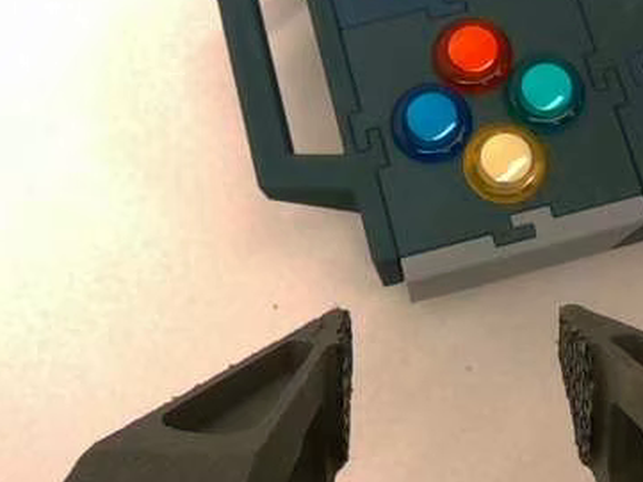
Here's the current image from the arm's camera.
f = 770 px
the yellow button at [504, 162] vs the spot at pixel [31, 249] nearer	The yellow button at [504, 162].
the yellow button at [504, 162] to the spot at pixel [154, 445] straight line	9.2 inches.
the spot at pixel [349, 262] or the spot at pixel [328, 344] nearer camera	The spot at pixel [328, 344].
